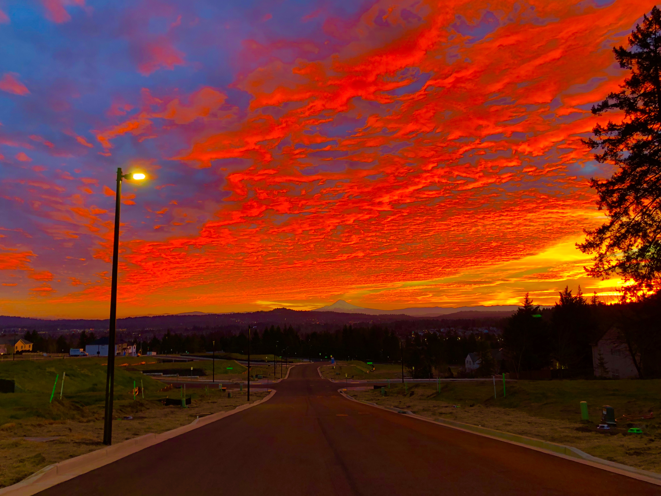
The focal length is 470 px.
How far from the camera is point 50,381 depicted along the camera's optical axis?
48.2 metres

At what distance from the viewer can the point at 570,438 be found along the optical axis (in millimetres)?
17016

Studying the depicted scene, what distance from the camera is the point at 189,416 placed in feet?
100.0

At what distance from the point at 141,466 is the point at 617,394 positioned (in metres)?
33.9

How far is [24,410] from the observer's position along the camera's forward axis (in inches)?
1056

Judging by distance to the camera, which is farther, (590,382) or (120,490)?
(590,382)

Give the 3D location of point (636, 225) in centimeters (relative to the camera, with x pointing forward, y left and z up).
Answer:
(2289, -1482, 111)

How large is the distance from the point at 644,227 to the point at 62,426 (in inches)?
1167

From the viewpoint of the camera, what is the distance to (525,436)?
17.6 metres

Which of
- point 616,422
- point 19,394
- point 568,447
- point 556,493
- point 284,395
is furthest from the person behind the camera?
point 284,395

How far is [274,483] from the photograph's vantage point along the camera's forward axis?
986 cm

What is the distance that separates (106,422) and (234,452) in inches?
181

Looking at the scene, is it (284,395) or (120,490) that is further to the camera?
(284,395)

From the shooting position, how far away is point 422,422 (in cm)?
2475

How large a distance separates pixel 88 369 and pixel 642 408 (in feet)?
189

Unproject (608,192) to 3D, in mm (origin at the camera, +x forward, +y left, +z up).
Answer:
(23688, -13928, 2796)

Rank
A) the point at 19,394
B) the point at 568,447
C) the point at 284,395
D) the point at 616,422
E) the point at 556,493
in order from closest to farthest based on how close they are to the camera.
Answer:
the point at 556,493, the point at 568,447, the point at 616,422, the point at 19,394, the point at 284,395

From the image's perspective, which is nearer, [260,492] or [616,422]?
[260,492]

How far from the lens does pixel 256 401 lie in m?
55.9

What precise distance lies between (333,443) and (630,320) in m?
54.7

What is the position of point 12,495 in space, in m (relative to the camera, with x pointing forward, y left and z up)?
(8.93, 6.00, -4.68)

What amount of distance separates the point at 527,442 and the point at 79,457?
13781 millimetres

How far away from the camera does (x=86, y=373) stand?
55438 mm
